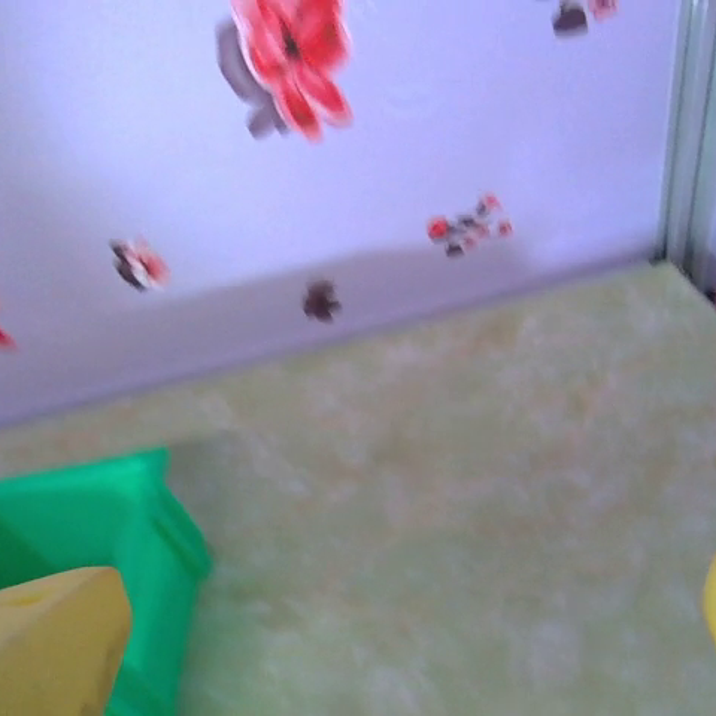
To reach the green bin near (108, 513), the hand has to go left.
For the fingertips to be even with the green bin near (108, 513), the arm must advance 7.9 inches.
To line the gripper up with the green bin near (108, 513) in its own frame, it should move 6.9 inches to the left and 6.0 inches down.
